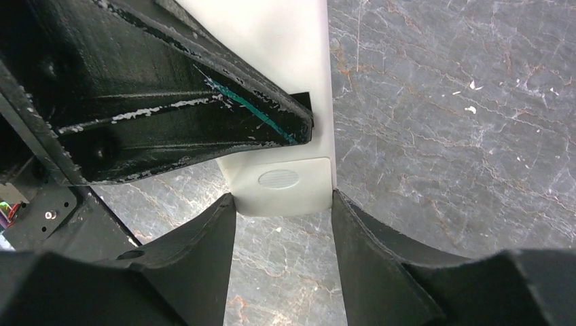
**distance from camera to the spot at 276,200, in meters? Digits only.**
0.146

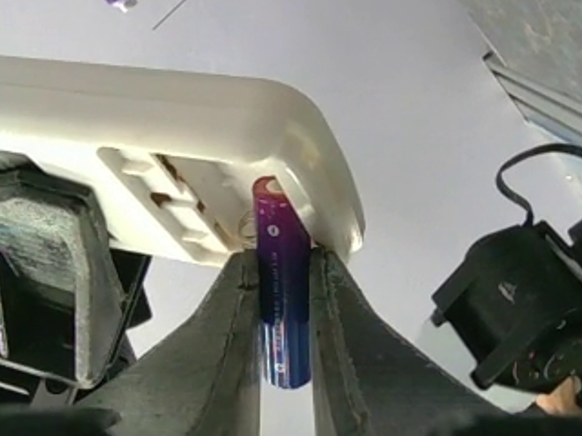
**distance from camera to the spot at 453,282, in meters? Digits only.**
0.455

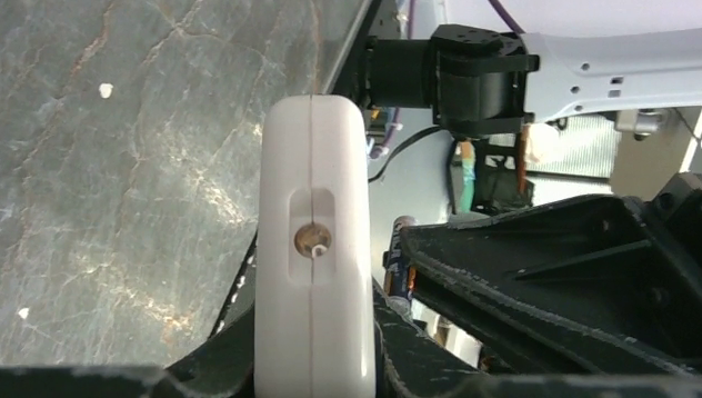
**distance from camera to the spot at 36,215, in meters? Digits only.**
0.182

